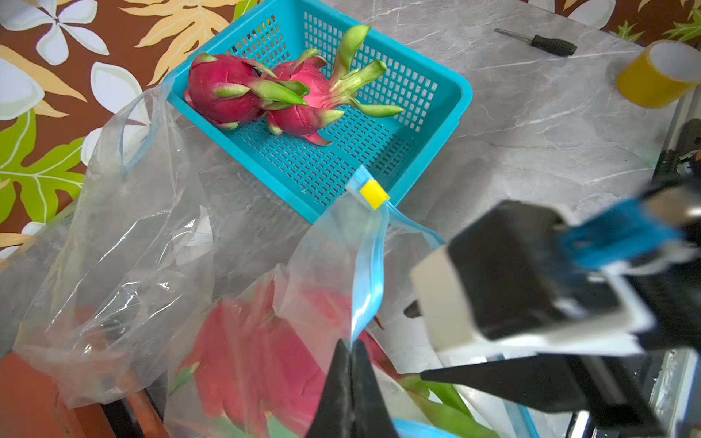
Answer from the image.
### Tell which is farther away: the spot at <455, 291> or the spot at <452, 114>.
spot at <452, 114>

### What's the straight distance from the spot at <57, 43> over to the spot at <541, 381> in centimeters?
58.6

### Estimate how far from the lens the spot at <541, 381> is. In centimeters, please.
11.4

### Check the photo: how much farther is the spot at <586, 73> than the spot at <57, 43> in centimeters?
13.2

